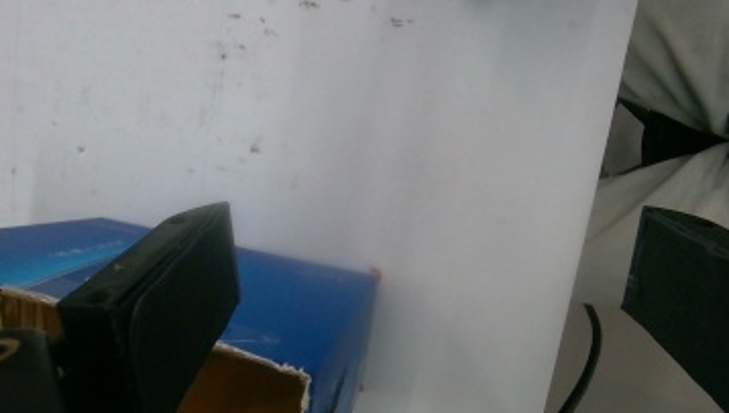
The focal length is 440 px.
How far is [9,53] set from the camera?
38.4 centimetres

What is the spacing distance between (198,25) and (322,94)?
11.4 cm

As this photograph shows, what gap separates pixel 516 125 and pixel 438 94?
0.06 metres

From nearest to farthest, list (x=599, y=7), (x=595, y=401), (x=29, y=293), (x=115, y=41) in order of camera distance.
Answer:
1. (x=29, y=293)
2. (x=599, y=7)
3. (x=115, y=41)
4. (x=595, y=401)

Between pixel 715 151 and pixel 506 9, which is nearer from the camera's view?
pixel 506 9

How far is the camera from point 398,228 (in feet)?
1.10

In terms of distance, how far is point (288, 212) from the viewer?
35.1cm

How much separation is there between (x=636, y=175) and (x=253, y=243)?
0.40 meters

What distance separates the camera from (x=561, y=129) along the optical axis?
30.9 centimetres

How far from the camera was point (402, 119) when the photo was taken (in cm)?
32.8

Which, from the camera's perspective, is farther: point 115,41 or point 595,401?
point 595,401

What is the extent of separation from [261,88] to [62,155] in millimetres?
187

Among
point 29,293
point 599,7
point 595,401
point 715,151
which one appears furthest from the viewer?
point 595,401

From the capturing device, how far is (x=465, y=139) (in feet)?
1.05

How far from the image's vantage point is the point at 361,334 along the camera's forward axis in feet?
0.99

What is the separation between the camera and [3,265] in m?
0.23

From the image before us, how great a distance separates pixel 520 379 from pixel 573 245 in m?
0.11

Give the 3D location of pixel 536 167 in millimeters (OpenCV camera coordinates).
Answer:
(125, -28, 314)

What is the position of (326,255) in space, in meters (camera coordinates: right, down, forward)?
(-0.029, 0.038, 0.349)

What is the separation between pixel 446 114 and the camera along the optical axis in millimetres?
322

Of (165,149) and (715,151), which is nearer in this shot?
(165,149)

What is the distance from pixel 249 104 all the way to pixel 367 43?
10.3 cm

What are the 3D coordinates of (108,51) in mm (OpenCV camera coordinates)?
(-206, -125, 367)
